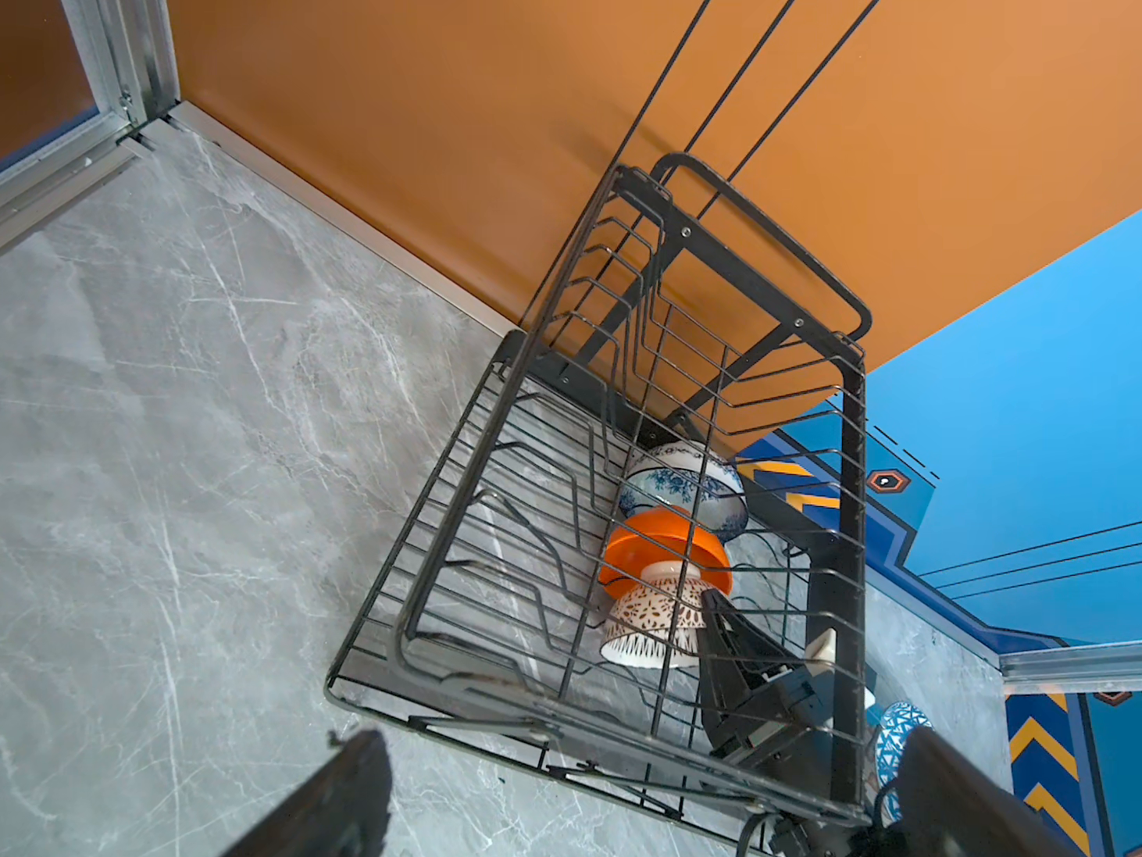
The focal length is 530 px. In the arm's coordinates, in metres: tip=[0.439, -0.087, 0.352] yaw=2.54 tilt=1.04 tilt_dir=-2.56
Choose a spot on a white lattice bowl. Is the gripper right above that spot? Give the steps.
White lattice bowl: pixel (638, 626)
Spot straight below the gripper: (364, 746)
Gap right in the picture ≈ 0.150 m
Gap up in the picture ≈ 0.070 m
Picture right, in the arm's axes = (cos(yaw), sin(yaw)) = (cos(2.54), sin(2.54)) = (-0.824, 0.566)
Picture up, in the arm's axes = (-sin(yaw), cos(yaw)) = (-0.566, -0.824)
Move = gap right × picture right + gap up × picture up = 0.150 × (-0.824, 0.566) + 0.070 × (-0.566, -0.824) = (-0.163, 0.027) m
New position = tip + move = (0.439, -0.087) + (-0.163, 0.027) = (0.276, -0.060) m
Length of the move = √((-0.163)² + 0.027²) = 0.165 m
Lined up (within 0.02 m)? 0.165 ≥ 0.02, so no
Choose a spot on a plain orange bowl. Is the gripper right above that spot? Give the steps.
Plain orange bowl: pixel (659, 525)
Spot straight below the gripper: (364, 746)
Gap right in the picture ≈ 0.172 m
Gap up in the picture ≈ 0.147 m
Picture right, in the arm's axes = (cos(yaw), sin(yaw)) = (cos(2.54), sin(2.54)) = (-0.824, 0.566)
Picture up, in the arm's axes = (-sin(yaw), cos(yaw)) = (-0.566, -0.824)
Move = gap right × picture right + gap up × picture up = 0.172 × (-0.824, 0.566) + 0.147 × (-0.566, -0.824) = (-0.225, -0.024) m
New position = tip + move = (0.439, -0.087) + (-0.225, -0.024) = (0.214, -0.111) m
Length of the move = √((-0.225)² + (-0.024)²) = 0.226 m
Lined up (within 0.02 m)? 0.226 ≥ 0.02, so no
